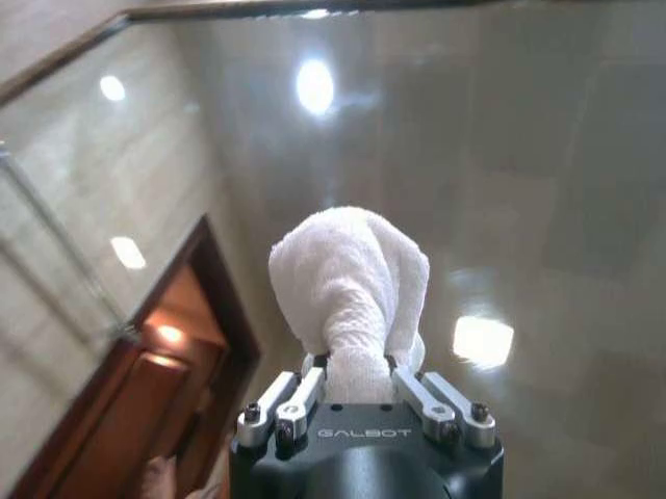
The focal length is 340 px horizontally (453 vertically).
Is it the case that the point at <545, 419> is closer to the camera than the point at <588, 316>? nope
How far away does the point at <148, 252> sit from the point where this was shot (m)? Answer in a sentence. The distance between the camera and the point at <148, 252> comes out to 1.26m.
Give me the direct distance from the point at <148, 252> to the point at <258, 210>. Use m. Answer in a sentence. The real-world distance between the point at <148, 252> and the point at <258, 210> is approximately 0.52m.
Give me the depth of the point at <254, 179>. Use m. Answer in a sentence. The camera sees the point at <254, 179> at a depth of 1.53m.
